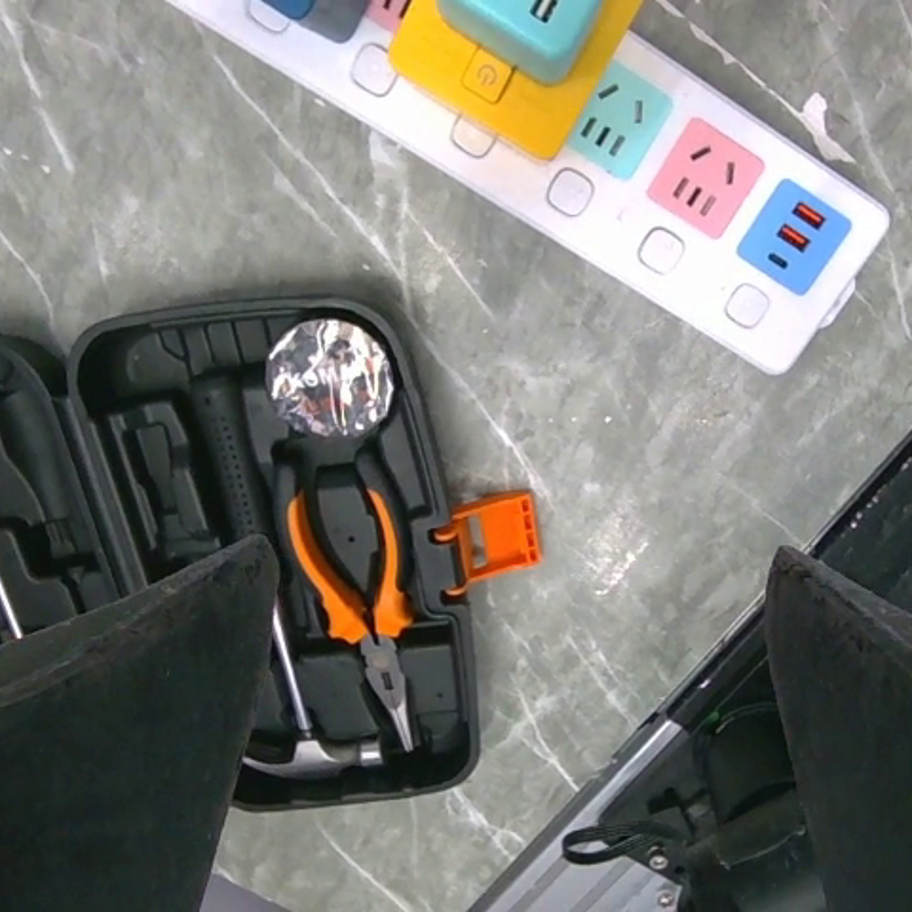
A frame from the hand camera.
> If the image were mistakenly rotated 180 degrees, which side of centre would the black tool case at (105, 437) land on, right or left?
right
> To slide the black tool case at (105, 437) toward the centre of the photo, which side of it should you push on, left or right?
left
